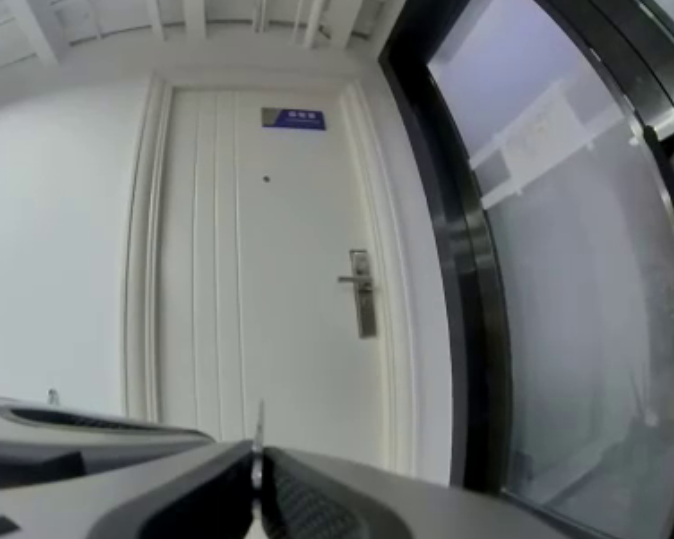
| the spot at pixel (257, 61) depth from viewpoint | 46.0 inches |
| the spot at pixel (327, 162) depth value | 45.1 inches |
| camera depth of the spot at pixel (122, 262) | 27.9 inches |
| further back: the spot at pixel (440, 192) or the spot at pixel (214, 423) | the spot at pixel (440, 192) |
